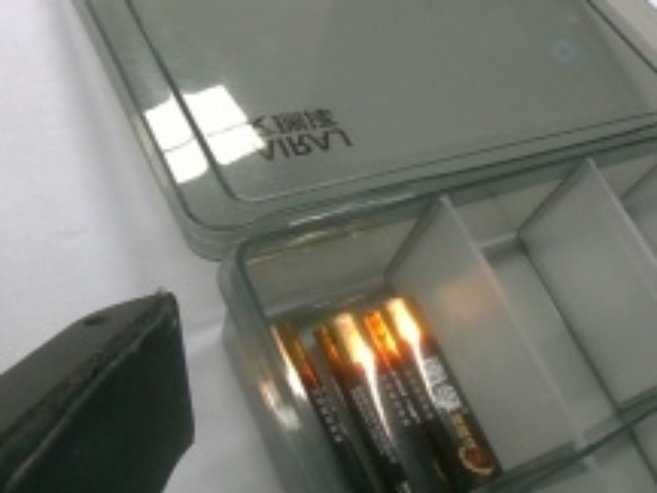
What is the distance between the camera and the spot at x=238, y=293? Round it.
The spot at x=238, y=293 sits about 13cm away.

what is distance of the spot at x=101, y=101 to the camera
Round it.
Approximately 19cm.

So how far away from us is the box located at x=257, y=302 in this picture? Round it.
I'd say 12cm.

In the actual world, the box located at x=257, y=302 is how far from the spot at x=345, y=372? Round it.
My estimate is 4cm.

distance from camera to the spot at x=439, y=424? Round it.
The camera is 15cm from the spot at x=439, y=424.

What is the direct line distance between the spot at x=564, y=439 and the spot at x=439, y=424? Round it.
Best guess: 3cm.

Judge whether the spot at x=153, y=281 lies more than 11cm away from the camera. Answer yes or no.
yes

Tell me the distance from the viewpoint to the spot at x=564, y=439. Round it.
I'd say 13cm.

